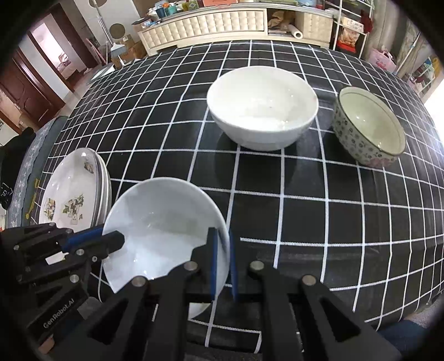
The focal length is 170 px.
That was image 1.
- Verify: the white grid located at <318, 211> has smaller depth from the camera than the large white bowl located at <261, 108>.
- yes
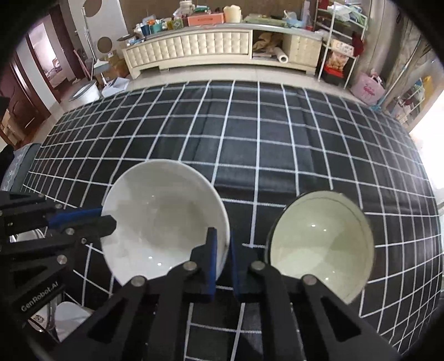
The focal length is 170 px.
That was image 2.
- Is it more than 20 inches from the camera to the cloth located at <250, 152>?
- no
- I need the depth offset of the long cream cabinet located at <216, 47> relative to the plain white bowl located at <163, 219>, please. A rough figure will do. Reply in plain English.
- That's about 33 inches.
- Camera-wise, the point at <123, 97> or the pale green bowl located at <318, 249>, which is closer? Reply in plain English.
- It's the pale green bowl located at <318, 249>.
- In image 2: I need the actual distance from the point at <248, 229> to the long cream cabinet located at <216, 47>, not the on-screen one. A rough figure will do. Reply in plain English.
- That's roughly 56 inches.
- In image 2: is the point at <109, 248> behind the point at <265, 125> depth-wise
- no
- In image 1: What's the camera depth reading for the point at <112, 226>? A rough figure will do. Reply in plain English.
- It's roughly 5 inches from the lens.
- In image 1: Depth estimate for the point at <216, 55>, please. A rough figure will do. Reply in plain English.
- It's roughly 11 inches from the lens.
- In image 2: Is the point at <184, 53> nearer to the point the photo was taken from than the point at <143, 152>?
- no
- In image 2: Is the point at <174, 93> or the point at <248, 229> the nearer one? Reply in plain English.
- I'd say the point at <248, 229>.
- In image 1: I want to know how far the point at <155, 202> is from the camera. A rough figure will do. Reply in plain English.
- Depth: 5 inches.
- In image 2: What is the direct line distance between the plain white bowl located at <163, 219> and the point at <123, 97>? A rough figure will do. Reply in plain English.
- About 14 inches.
